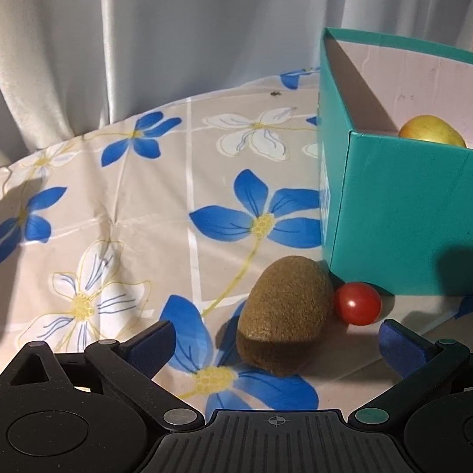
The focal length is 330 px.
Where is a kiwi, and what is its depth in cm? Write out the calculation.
Pixel: (288, 308)
Edge pixels: (248, 297), (321, 332)
Apparent span = √((321 - 248)² + (332 - 297)²) = 81 px
Actual span ≈ 4.0 cm
Distance from the camera = focal length · actual span / apparent span = 330 · 4.0 / 81 = 16.3 cm
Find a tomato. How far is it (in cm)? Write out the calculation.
Pixel: (358, 302)
Edge pixels: (358, 282), (358, 325)
Apparent span = 325 - 282 = 43 px
Actual span ≈ 2.4 cm
Distance from the camera = focal length · actual span / apparent span = 330 · 2.4 / 43 = 18.4 cm
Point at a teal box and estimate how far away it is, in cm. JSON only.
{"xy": [416, 216], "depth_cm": 14.1}
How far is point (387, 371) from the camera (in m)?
0.163
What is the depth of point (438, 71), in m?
0.262
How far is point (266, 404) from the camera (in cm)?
15.5
